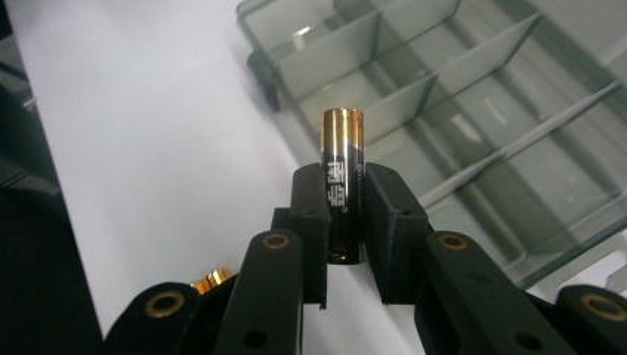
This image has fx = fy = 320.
the battery located at (342, 184) camera distance - 9 cm.
sensor-to-point at (462, 153) distance - 18 cm.
far object the point at (201, 18) vs the point at (87, 201) - The point at (201, 18).
depth to the point at (96, 301) - 18 cm.
lens-to-point at (620, 247) distance - 16 cm.
the point at (549, 256) distance from viewpoint - 14 cm.
